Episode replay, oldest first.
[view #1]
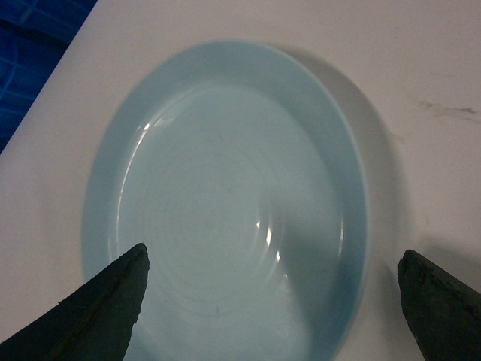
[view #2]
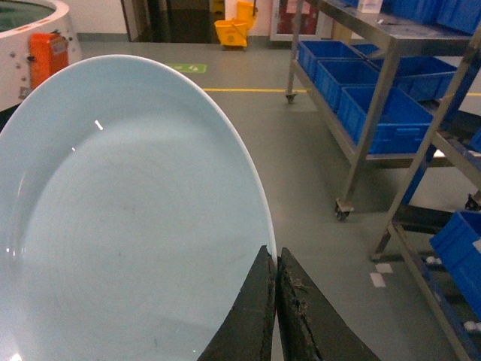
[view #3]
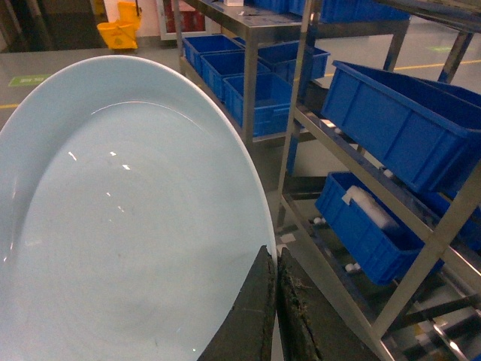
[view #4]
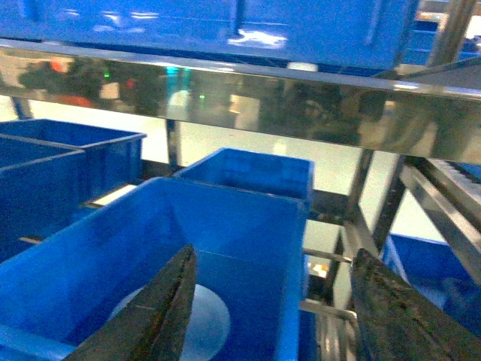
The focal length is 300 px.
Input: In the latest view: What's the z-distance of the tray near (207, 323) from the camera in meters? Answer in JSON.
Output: {"answer_m": 0.490}
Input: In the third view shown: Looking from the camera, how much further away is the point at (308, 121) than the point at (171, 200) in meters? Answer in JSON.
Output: {"answer_m": 0.863}
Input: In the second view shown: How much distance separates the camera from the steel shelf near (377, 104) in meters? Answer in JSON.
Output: {"answer_m": 1.180}
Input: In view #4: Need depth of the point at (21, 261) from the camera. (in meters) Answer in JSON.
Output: {"answer_m": 0.343}
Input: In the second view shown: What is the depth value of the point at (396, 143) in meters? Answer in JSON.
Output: {"answer_m": 1.349}
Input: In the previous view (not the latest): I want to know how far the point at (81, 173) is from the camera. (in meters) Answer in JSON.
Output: {"answer_m": 0.153}
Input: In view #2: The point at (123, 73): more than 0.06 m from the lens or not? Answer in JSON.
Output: {"answer": true}
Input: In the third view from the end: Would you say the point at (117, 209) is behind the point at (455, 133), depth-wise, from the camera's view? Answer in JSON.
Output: {"answer": false}
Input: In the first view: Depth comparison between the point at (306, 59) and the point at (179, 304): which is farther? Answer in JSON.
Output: {"answer": "point at (179, 304)"}
